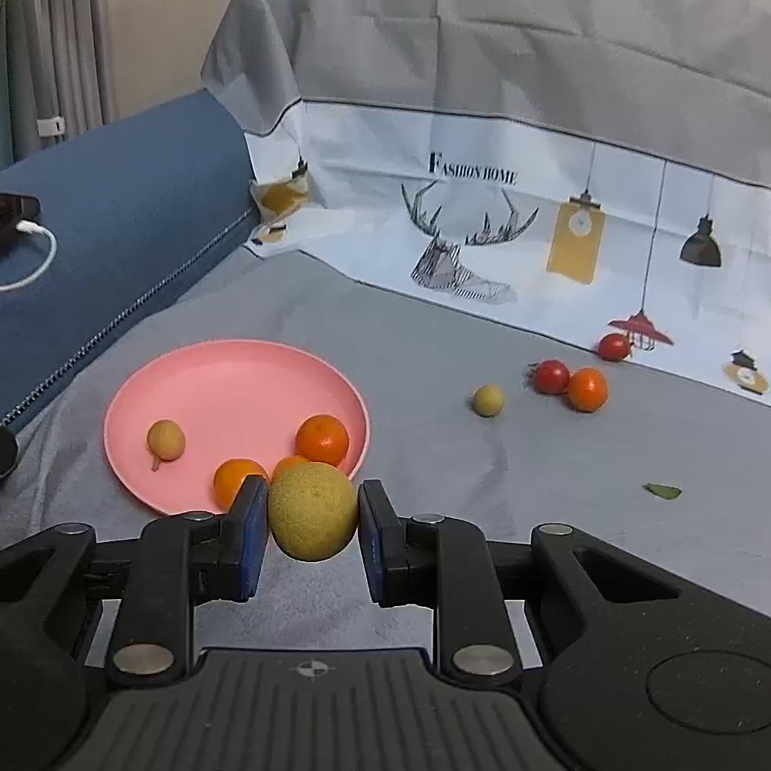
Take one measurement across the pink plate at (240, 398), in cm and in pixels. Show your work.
Real size: about 19.7 cm
Edges: (106, 454), (355, 388)
Size in the image = sqrt((355 - 106)^2 + (454 - 388)^2) = 258 px
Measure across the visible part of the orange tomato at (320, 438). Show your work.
Real size: about 3.8 cm
Edges: (297, 433), (348, 444)
Size in the image = sqrt((348 - 297)^2 + (444 - 433)^2) = 52 px
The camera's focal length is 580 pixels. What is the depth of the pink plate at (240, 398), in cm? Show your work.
Depth = focal length * real size / size in the image = 580 * 19.7 / 258 = 44.3 cm
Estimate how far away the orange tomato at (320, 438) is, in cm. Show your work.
Depth = focal length * real size / size in the image = 580 * 3.8 / 52 = 42.4 cm
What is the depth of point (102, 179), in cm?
50.5
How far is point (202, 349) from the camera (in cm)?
48.9
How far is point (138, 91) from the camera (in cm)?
104.9
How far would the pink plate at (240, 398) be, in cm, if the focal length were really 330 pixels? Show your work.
Depth = focal length * real size / size in the image = 330 * 19.7 / 258 = 25.2 cm
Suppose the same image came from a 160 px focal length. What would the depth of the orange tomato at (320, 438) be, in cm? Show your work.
Depth = focal length * real size / size in the image = 160 * 3.8 / 52 = 11.7 cm
